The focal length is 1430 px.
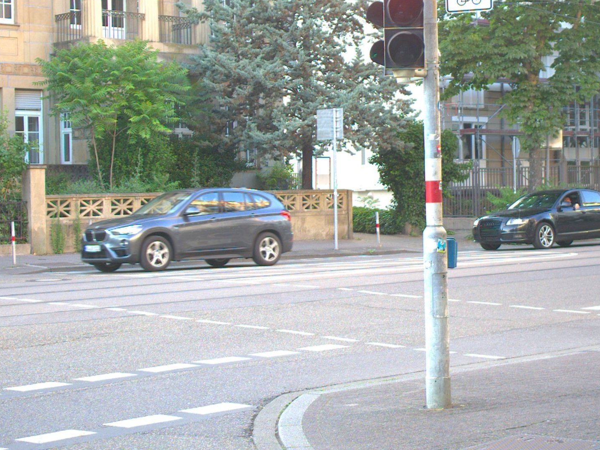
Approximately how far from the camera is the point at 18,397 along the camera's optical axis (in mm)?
10654

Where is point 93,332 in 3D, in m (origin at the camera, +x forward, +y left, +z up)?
(15.37, 2.23, -1.15)

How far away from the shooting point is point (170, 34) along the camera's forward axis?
4089cm

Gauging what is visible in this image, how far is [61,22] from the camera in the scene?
40468 mm

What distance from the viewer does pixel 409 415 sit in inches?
381

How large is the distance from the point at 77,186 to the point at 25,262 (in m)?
7.04

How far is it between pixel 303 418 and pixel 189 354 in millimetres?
3785

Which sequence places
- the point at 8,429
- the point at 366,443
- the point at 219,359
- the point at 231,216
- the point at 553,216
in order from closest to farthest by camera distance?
1. the point at 366,443
2. the point at 8,429
3. the point at 219,359
4. the point at 231,216
5. the point at 553,216

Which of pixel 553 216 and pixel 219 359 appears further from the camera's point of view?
pixel 553 216

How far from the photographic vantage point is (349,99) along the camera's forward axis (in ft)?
126

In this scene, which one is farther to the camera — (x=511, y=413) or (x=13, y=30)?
(x=13, y=30)

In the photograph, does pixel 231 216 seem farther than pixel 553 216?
No

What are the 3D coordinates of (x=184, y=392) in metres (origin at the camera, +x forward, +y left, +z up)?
(10.94, 0.88, -1.27)

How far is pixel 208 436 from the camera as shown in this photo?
9024mm

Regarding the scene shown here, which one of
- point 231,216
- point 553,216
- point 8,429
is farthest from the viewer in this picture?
point 553,216

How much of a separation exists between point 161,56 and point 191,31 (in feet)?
11.0

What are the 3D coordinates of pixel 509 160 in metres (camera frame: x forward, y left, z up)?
(54.68, -8.02, 2.45)

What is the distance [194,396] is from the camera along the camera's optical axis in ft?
35.3

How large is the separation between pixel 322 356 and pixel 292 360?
589 millimetres

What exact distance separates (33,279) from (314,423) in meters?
16.1

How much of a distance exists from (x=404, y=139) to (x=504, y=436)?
99.9 feet

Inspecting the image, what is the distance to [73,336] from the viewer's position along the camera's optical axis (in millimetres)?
15012

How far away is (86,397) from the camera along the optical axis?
35.0 feet
